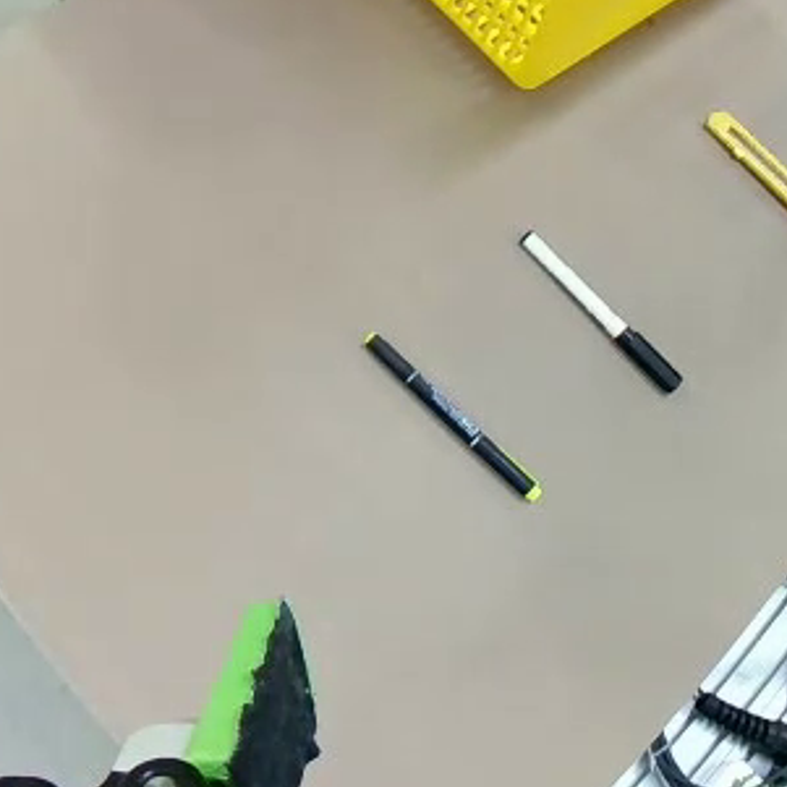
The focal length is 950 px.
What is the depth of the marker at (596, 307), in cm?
60.5
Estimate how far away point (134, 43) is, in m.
0.572
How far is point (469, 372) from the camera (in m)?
0.560
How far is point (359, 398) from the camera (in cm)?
53.2
